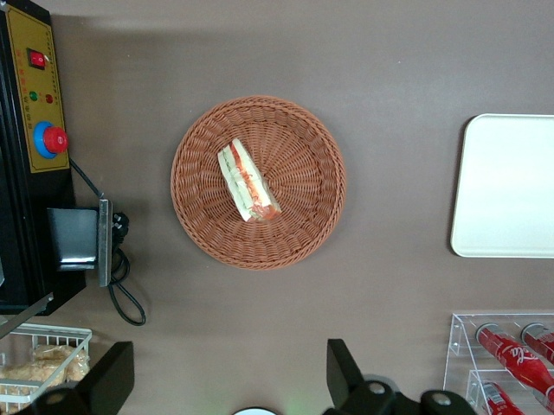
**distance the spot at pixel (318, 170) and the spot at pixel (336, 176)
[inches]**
Around 1.6 in.

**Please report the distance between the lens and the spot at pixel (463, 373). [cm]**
Around 70.2 cm.

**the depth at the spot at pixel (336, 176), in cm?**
Around 57.0 cm.

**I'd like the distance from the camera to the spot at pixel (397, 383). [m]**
Around 0.706 m.

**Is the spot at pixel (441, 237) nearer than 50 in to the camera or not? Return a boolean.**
True

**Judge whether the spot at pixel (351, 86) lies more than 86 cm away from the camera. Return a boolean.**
False

